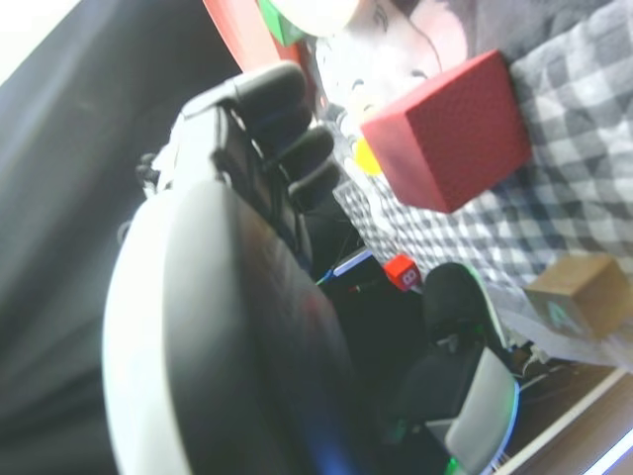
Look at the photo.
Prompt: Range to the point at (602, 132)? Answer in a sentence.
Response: The point at (602, 132) lies at roughly 4.0in from the camera.

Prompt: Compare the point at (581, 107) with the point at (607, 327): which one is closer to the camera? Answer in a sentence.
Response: Weighing the point at (581, 107) against the point at (607, 327) for camera distance, the nearer is the point at (581, 107).

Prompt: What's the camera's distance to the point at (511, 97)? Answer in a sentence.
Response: From where the picture was taken, the point at (511, 97) is about 4.8in away.

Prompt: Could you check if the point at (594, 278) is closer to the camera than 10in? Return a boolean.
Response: true

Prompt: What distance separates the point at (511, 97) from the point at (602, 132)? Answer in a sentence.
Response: The direct distance between the point at (511, 97) and the point at (602, 132) works out to 1.3in.

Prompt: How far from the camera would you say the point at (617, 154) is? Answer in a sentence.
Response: The point at (617, 154) sits 4.0in from the camera.

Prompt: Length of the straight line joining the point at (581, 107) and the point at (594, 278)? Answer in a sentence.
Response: The point at (581, 107) and the point at (594, 278) sit about 2.4in from each other.

